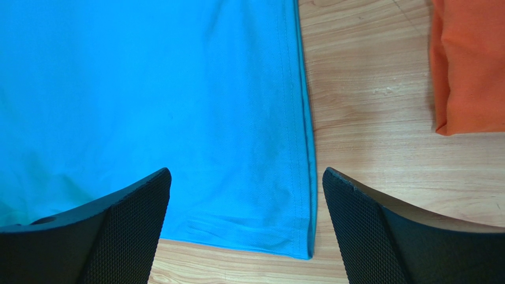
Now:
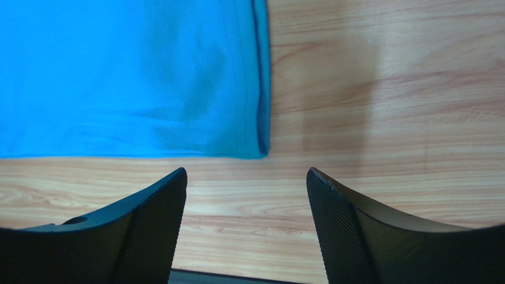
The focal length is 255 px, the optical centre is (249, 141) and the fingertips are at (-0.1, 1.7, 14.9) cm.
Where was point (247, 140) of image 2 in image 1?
[300, 247]
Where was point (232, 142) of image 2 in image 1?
[290, 246]
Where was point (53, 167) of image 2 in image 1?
[164, 251]
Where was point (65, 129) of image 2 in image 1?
[181, 225]
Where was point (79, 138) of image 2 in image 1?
[187, 229]
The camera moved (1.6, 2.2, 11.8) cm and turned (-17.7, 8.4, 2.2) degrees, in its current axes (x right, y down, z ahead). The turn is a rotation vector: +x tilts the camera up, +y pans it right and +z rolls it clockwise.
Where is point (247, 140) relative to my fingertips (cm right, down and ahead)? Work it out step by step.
Match in image 1: (300, 247)
Lens distortion: small
Without the rotation = (300, 247) rotated by (17.7, -8.4, -2.2) degrees = (262, 160)
Shift in y = 160 - 140 = 20 px
Pixels from centre = 160 - 141 = 19 px
Depth = (focal length * move down - pixels from centre * move ahead) / shift = (255 * 2.2 - 19 * 11.8) / 20 = (561 - 224.2) / 20 = 336.8 / 20 = 16.8 cm
Right of the camera = (x - centre x) * depth / focal length = (247 - 249) * 16.8 / 255 = -0.1 cm
Down from the camera = (y - centre y) * depth / focal length = (140 - 141) * 16.8 / 255 = -0.1 cm
From the fingertips = (right, down, depth) - fingertips = (-0.1, -0.1, 16.8) - (-0.1, 1.7, 14.9) = (0.0, -1.8, 1.9) cm
Between the fingers? no
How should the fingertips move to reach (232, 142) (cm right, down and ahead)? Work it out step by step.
Match in image 1: (290, 246)
Lens distortion: small
Without the rotation = (290, 246) rotated by (17.7, -8.4, -2.2) degrees = (253, 160)
Shift in x = 253 - 232 = 21 px
Pixels from centre = 253 - 249 = 4 px
Depth = (focal length * move right - pixels from centre * move ahead) / shift = (255 * 1.6 - 4 * 11.8) / 21 = (408 - 47.2) / 21 = 360.8 / 21 = 17.2 cm
Right of the camera = (x - centre x) * depth / focal length = (232 - 249) * 17.2 / 255 = -1.1 cm
Down from the camera = (y - centre y) * depth / focal length = (142 - 141) * 17.2 / 255 = 0.1 cm
From the fingertips = (right, down, depth) - fingertips = (-1.1, 0.1, 17.2) - (-0.1, 1.7, 14.9) = (-1.0, -1.6, 2.3) cm
Between the fingers? no
